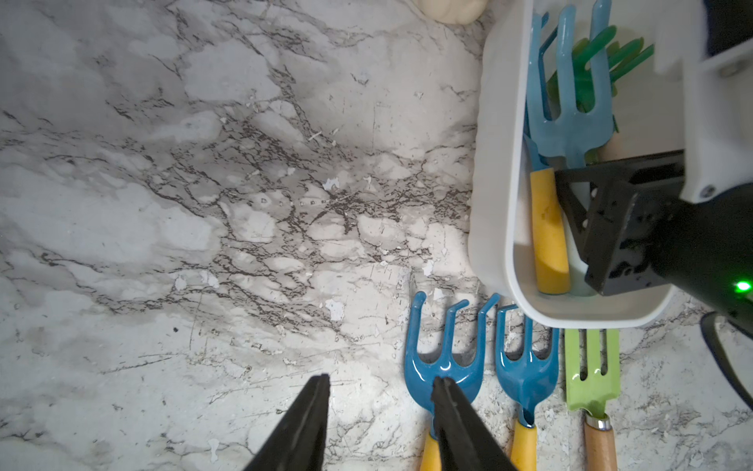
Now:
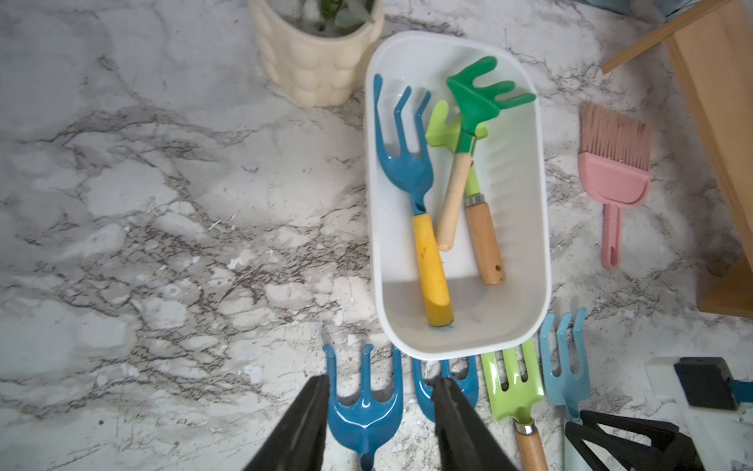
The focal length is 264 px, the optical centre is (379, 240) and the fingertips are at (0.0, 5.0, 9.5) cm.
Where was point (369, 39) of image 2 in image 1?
out of view
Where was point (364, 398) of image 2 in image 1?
[445, 358]
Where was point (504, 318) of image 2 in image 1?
[615, 300]
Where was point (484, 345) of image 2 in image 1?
[599, 320]
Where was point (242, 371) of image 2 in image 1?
[323, 305]
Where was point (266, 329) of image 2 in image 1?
[354, 264]
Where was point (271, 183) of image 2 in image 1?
[380, 101]
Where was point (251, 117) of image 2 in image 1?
[369, 19]
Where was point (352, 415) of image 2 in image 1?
[429, 374]
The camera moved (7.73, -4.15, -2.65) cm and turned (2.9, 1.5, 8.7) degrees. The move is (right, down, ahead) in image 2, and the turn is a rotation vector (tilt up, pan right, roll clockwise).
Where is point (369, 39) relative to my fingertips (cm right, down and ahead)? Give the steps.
In image 1: out of view, so can't triangulate
Estimated depth ≈ 19.5 cm
Right of the camera ≈ -0.8 cm
Down from the camera ≈ -13.9 cm
Offset = (right, down, depth) − fingertips = (-0.8, -13.9, 19.5) − (0.0, 5.0, 9.5) = (-0.8, -18.9, 10.0) cm
Between the fingers? no
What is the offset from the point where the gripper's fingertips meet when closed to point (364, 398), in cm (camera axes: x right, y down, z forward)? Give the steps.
In image 1: (445, 358)
Lens distortion: small
With the camera's turn undone = (445, 358) rotated by (-2.9, -1.5, -8.7) degrees = (458, 362)
Shift in x = 458 − 364 = 94 px
Pixels from centre = 458 − 379 = 79 px
Depth = (focal length × move right − pixels from centre × move ahead) / shift = (264 × 7.73 − 79 × (-2.65)) / 94 = (2040.72 − (-209.35)) / 94 = 2250.07 / 94 = 23.9 cm
Right of the camera ≈ -1.4 cm
Down from the camera ≈ 13.4 cm
Offset = (right, down, depth) − fingertips = (-1.4, 13.4, 23.9) − (0.0, 5.0, 9.5) = (-1.4, 8.4, 14.4) cm
Between the fingers? no
